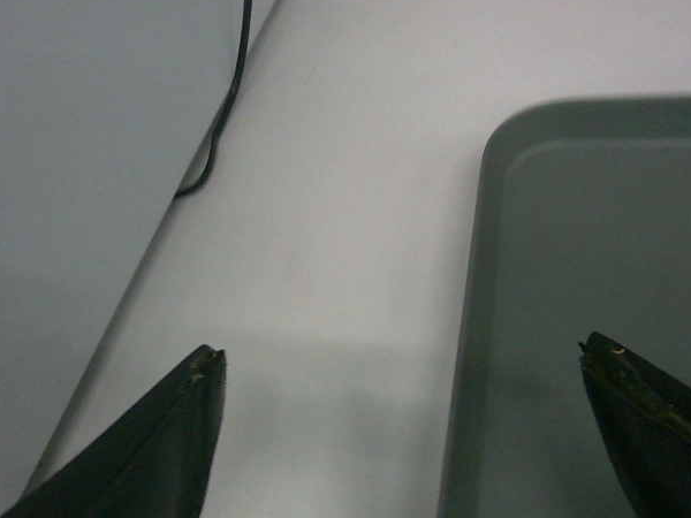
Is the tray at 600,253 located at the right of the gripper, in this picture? yes
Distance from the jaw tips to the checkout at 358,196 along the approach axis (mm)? Something like 130 mm.
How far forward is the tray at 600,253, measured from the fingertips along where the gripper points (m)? Approximately 0.071 m.
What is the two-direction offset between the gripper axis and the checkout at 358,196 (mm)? Go 6 mm to the left and 20 mm down.
